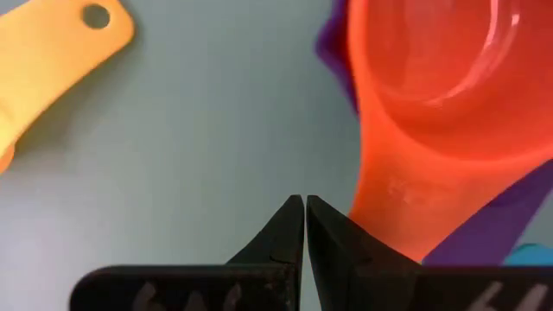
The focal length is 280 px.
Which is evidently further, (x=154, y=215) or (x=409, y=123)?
(x=154, y=215)

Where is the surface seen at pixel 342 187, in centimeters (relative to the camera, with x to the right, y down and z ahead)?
(3.3, 1.5, 14.5)

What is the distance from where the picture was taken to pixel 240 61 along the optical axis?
0.411 ft

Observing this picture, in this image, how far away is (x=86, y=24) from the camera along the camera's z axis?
0.117m

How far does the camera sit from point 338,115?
5.20 inches

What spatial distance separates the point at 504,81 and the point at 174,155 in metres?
0.147

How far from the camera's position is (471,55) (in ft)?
0.366

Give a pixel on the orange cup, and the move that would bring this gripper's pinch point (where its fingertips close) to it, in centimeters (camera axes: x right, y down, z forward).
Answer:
[449, 95], offset (6.1, -4.5, 0.6)

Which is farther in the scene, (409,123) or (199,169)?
(199,169)

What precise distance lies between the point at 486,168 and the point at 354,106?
0.058 m

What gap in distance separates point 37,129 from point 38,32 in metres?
0.053

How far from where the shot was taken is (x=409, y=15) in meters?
0.108

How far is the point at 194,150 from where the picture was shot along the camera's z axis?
0.141 m

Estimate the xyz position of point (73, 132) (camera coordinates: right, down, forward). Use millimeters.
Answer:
(-104, -13, 140)

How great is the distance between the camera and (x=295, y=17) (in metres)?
0.118

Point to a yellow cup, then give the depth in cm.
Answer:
[47,56], 11.3 cm

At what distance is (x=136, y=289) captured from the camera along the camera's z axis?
0.036 m

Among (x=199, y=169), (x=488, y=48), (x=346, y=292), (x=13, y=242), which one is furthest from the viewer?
(x=13, y=242)
